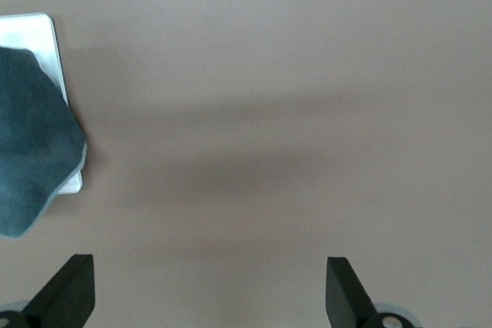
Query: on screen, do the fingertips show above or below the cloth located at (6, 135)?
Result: Below
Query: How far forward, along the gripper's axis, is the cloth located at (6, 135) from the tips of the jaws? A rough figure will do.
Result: 26 centimeters
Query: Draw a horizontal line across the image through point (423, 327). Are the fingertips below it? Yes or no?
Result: No
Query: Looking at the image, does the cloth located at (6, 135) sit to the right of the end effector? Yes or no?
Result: No
